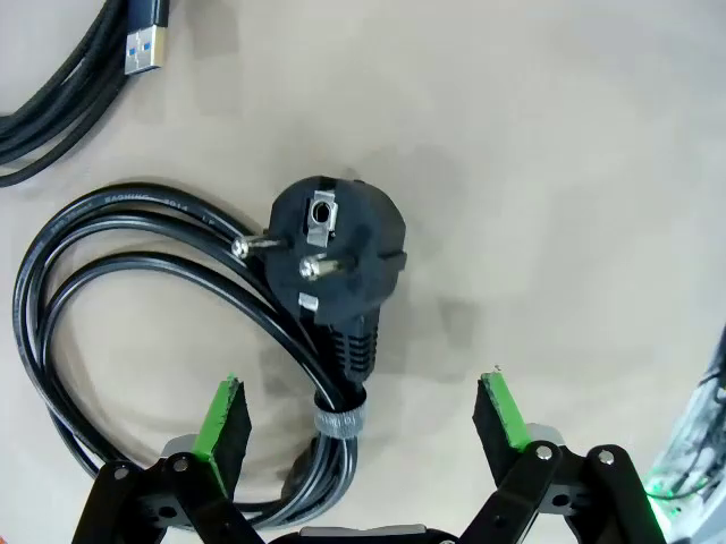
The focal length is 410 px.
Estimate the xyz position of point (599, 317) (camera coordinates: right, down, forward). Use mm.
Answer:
(100, 16, 153)

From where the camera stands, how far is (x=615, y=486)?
0.253 ft

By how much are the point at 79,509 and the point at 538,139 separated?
33.9cm

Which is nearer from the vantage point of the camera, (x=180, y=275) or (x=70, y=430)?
(x=180, y=275)

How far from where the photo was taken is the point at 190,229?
12.5 centimetres

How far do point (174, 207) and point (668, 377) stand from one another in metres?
0.242

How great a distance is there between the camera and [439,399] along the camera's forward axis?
165 millimetres

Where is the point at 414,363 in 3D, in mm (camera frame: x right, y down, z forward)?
(21, 32, 157)

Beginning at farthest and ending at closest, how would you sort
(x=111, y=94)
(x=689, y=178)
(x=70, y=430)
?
(x=70, y=430) > (x=689, y=178) > (x=111, y=94)

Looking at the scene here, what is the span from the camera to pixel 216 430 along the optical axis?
0.109 m

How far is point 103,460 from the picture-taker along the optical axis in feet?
0.551

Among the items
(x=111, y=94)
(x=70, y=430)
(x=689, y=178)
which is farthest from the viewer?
(x=70, y=430)

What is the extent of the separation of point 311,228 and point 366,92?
0.049m

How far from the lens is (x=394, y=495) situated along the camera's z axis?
193 mm

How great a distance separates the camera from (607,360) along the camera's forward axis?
16.3 cm

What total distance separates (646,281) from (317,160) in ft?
0.466

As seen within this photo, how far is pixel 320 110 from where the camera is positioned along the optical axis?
4.62 inches

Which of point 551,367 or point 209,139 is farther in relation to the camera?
point 551,367

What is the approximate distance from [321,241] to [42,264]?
11.6cm

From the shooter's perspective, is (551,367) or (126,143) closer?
(126,143)

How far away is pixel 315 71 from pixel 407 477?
180 millimetres

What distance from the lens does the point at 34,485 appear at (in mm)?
200

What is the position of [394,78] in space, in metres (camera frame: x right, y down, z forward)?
(0.010, -0.061, 0.114)
